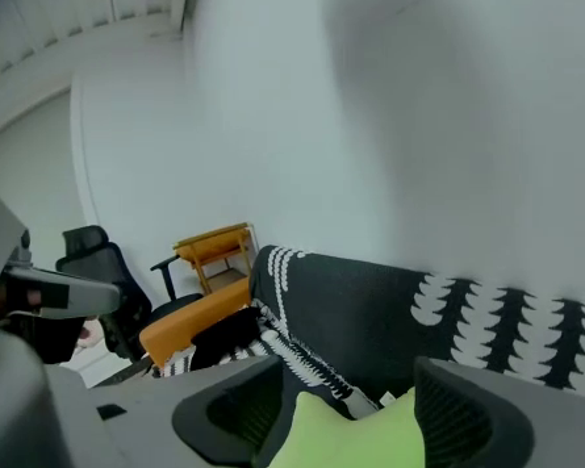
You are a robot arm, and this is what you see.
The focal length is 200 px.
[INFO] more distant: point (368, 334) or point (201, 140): Point (201, 140)
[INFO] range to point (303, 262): 52.9 centimeters
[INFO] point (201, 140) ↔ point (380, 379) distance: 184.7 centimeters
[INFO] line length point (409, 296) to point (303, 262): 32.6 centimeters
